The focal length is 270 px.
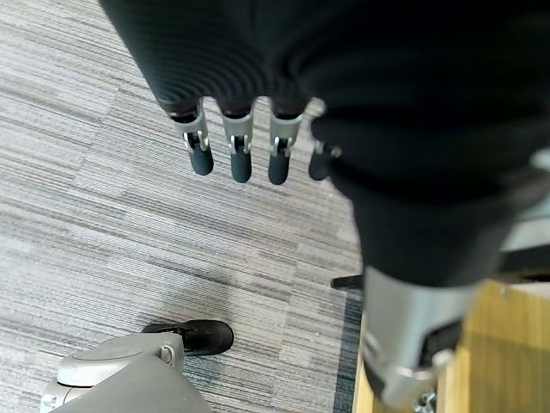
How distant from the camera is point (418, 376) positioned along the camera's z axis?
8.8 cm

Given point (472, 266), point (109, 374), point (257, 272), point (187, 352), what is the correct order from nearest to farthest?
point (472, 266) → point (109, 374) → point (187, 352) → point (257, 272)

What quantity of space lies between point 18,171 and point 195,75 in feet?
2.30

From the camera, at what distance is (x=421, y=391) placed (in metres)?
0.10

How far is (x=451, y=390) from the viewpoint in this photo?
0.34 m

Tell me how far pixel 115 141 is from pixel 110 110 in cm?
7.9

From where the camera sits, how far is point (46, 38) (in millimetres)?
618

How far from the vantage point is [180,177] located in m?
0.61

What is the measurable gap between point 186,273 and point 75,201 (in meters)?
0.27

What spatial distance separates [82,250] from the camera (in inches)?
21.12

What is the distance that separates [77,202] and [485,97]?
2.235 feet

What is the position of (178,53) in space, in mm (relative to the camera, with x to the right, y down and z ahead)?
(-24, -40, 63)

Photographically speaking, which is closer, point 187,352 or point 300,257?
point 187,352

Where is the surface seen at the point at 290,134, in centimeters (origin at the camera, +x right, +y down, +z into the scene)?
(0.5, -4.2, 12.6)

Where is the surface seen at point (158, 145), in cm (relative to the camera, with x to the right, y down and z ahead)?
(-28.0, -17.9, 61.7)

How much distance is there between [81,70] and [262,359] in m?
0.77

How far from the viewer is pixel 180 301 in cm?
55.4

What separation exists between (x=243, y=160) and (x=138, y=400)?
15.0 cm

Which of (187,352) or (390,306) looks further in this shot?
(187,352)

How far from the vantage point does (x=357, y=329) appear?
0.62 meters

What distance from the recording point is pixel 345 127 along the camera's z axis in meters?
0.06

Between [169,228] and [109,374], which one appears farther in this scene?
[169,228]

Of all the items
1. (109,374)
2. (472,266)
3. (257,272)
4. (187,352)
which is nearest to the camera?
(472,266)
